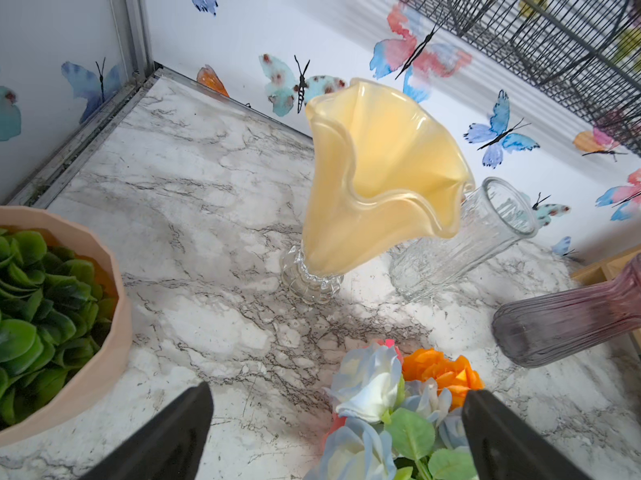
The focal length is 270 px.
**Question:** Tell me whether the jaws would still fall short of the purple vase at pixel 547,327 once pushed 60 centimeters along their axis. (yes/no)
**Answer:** No

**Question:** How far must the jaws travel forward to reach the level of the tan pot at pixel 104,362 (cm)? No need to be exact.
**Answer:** 7 centimeters

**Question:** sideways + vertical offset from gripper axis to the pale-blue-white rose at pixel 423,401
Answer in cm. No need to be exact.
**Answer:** 8 centimeters to the right; 14 centimeters down

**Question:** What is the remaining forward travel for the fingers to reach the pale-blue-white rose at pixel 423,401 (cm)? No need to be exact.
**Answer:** 10 centimeters

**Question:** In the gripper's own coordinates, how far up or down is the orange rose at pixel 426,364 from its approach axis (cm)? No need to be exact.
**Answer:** 18 centimeters down

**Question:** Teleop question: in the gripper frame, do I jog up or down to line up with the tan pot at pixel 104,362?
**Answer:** Down

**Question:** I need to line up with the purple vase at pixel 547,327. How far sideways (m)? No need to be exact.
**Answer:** 0.30 meters to the right

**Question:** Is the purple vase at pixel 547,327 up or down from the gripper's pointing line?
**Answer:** Down

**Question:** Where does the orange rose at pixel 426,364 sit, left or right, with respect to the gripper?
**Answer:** Right

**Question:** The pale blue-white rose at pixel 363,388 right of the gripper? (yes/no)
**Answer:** Yes

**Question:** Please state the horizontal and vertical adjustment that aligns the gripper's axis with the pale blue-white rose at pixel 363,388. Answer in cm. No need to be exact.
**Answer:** 2 centimeters to the right; 10 centimeters down

